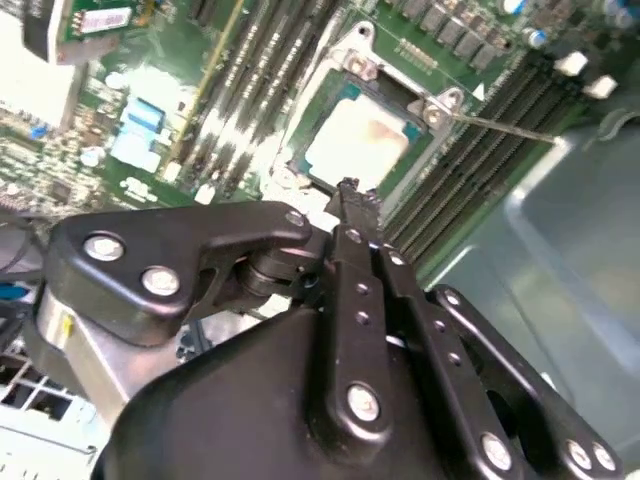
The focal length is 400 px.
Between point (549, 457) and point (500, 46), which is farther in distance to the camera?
point (500, 46)

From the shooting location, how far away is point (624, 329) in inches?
5.62

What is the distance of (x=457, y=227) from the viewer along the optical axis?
0.239m

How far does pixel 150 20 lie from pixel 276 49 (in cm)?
6.0

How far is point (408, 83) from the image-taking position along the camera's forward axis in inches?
7.59

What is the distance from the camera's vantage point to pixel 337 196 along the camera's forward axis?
0.159 meters

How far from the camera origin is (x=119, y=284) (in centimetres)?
6.4

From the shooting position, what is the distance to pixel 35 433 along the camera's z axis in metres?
0.223

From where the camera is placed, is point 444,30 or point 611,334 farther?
point 444,30

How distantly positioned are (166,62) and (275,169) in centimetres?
7.4

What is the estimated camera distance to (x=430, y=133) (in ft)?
0.684

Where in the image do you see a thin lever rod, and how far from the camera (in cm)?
(500, 125), 20.7 cm

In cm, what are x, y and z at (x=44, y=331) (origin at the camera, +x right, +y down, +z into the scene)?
(-5.2, 1.8, 7.4)

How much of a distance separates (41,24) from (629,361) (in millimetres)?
224

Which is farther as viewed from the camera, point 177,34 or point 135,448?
point 177,34

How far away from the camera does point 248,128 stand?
0.206m

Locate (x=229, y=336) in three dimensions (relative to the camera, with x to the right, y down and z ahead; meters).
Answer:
(-0.069, 0.077, 0.308)

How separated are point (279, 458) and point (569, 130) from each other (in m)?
0.224
